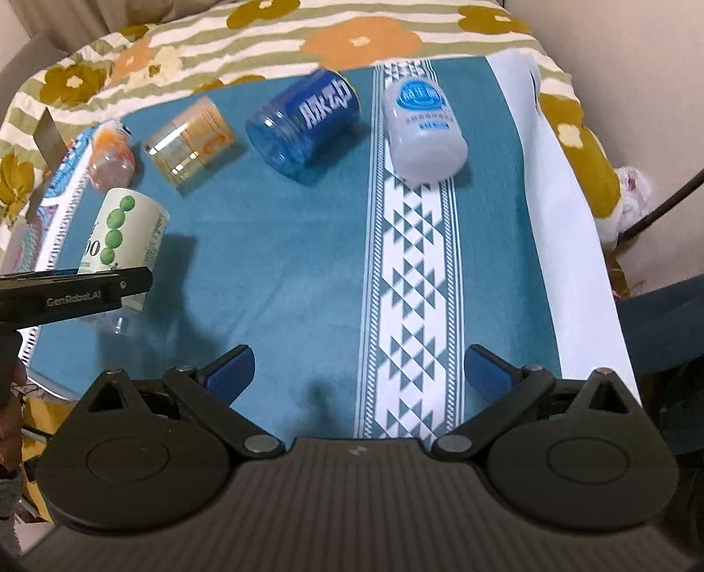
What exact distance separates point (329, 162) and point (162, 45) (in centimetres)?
113.7

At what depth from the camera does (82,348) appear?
240 mm

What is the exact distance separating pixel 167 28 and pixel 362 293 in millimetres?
1366

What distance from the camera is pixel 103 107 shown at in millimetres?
744

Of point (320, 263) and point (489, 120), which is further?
point (489, 120)

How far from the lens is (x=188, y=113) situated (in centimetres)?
25.4

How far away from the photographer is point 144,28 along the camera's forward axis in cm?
98.7

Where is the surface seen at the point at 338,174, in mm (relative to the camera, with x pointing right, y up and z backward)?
(-16, 83, -277)

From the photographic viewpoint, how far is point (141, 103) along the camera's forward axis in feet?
2.298

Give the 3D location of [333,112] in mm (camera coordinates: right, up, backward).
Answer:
(-19, 130, -250)

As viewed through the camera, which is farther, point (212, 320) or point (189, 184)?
point (189, 184)

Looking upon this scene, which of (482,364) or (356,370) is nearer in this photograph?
(482,364)

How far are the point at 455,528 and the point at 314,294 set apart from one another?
210 millimetres

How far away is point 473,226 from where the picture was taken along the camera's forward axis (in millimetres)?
245

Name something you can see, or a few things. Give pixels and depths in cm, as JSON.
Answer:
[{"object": "teal cloth", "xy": [286, 273], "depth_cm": 24.8}]

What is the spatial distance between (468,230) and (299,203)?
0.459 ft

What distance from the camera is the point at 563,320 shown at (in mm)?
163

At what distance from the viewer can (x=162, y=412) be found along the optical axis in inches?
3.10
